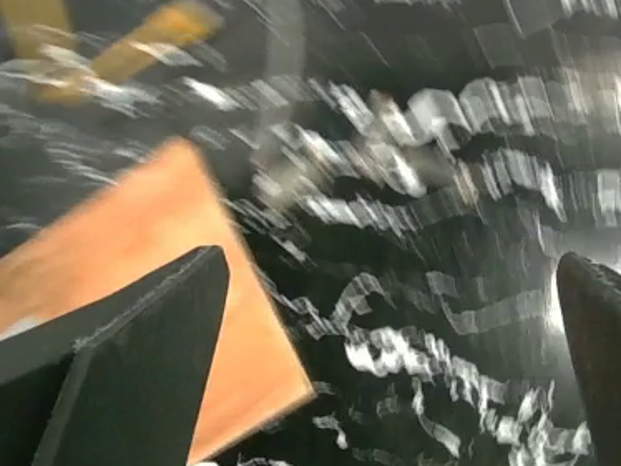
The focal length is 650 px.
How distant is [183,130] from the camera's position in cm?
53.1

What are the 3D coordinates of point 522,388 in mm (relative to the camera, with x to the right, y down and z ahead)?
(134, 99, 402)

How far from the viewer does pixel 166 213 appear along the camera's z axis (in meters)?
0.508

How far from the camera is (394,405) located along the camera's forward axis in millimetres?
430

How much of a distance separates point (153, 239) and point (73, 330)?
0.415 metres

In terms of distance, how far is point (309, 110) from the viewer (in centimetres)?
49.3

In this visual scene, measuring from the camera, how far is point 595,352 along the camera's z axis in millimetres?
120

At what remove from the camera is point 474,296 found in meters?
0.423

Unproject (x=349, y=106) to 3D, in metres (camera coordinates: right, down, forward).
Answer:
(0.029, -0.095, 0.481)

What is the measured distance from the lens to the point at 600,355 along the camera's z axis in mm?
117

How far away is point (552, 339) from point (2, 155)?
18.93 inches

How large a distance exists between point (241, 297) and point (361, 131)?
147 mm

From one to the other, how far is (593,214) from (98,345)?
14.79 inches

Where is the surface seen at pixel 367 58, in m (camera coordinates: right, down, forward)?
(0.043, -0.132, 0.483)

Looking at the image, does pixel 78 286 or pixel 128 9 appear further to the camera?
pixel 128 9

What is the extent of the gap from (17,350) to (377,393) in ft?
1.194

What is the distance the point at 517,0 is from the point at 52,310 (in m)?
0.421

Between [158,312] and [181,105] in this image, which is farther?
[181,105]

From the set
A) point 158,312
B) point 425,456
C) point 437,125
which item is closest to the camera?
point 158,312

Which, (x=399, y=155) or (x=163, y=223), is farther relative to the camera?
(x=163, y=223)

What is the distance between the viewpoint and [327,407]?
447 mm

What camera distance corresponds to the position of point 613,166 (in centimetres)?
40.3

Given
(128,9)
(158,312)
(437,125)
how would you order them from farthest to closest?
(128,9) > (437,125) > (158,312)
